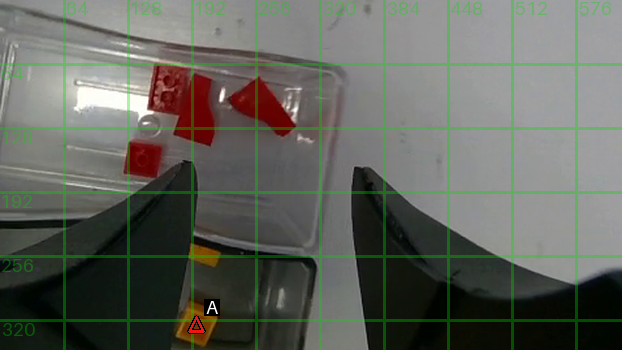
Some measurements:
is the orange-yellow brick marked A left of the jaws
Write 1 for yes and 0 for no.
1
